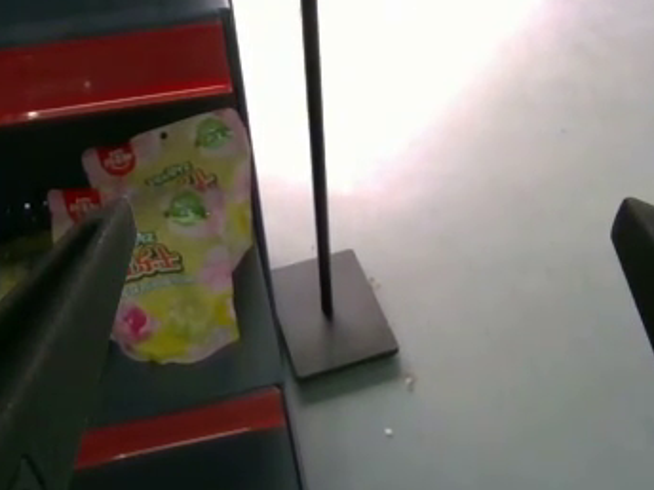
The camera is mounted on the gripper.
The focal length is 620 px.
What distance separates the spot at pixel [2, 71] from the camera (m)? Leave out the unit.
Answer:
0.336
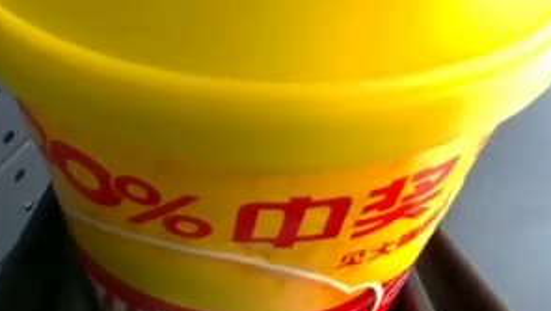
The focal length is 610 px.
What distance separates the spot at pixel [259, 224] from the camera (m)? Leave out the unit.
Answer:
0.056
